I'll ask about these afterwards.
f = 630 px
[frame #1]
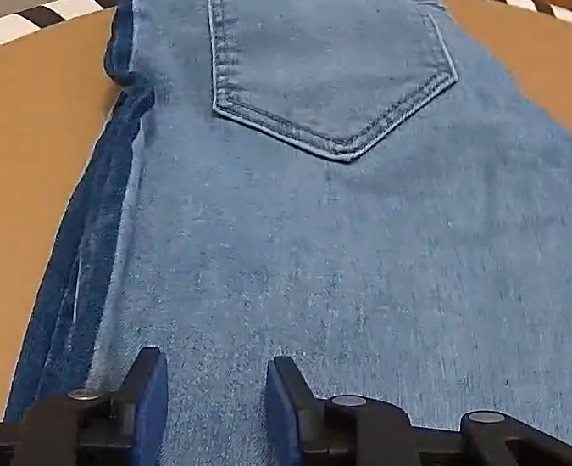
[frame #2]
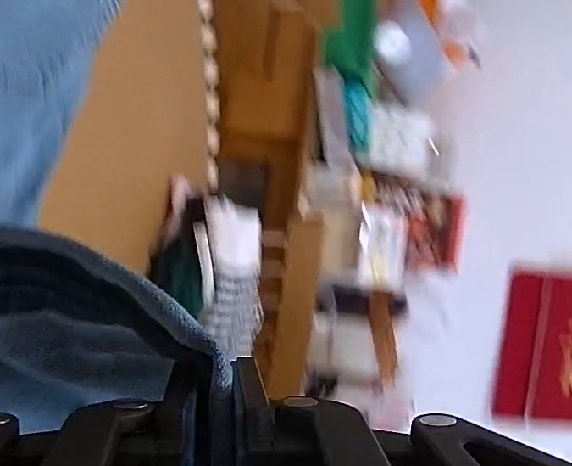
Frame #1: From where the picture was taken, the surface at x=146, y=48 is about 24.9 cm away.
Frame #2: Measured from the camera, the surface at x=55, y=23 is 36.1 cm away.
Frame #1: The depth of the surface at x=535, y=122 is 25.7 cm.
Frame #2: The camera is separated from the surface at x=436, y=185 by 127.8 cm.
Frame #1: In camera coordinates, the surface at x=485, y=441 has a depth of 8.9 cm.
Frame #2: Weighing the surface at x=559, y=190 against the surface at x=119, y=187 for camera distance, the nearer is the surface at x=119, y=187.
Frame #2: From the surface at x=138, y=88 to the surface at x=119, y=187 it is 9.0 cm.
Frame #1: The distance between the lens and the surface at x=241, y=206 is 20.7 cm.
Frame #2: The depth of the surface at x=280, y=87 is 113.2 cm.
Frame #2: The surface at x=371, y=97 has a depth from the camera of 122.6 cm.
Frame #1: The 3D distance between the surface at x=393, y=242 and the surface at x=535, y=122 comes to 10.2 cm.
